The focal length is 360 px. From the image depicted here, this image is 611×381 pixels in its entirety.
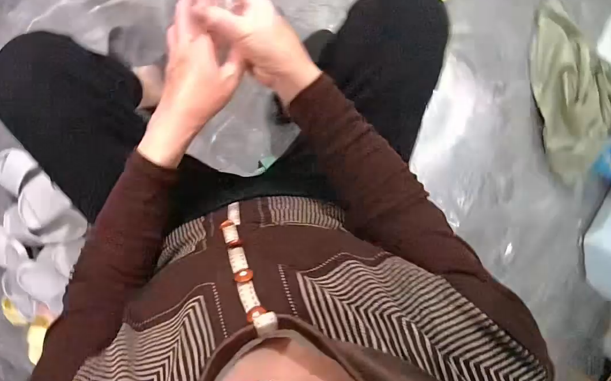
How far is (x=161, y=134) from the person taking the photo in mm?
310

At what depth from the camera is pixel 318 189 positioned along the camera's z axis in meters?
0.382

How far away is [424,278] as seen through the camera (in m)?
0.227

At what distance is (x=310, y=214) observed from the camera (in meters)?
0.377

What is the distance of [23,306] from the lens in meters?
0.732

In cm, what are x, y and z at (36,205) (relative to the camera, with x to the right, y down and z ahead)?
(-61.3, 3.6, 64.5)

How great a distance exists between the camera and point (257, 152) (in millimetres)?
820

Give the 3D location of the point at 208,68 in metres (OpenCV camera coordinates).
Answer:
(-0.087, -0.114, 0.308)

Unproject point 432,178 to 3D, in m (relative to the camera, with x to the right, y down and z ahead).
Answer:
(0.306, -0.028, 0.806)

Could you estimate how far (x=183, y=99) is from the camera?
0.303 metres

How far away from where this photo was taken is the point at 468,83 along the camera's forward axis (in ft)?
2.751

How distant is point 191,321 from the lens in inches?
8.78
